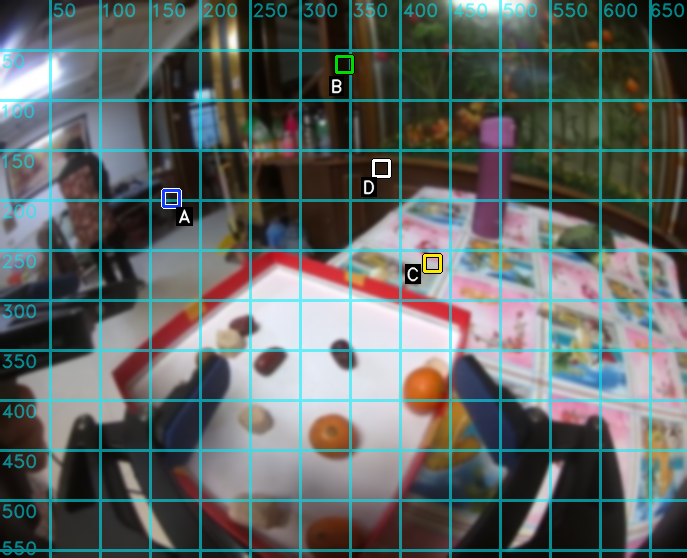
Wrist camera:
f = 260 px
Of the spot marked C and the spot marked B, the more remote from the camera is the spot marked B.
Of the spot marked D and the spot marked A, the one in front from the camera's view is the spot marked D.
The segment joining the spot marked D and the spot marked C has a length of 4.0 ft.
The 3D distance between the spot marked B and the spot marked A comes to 10.5 ft.
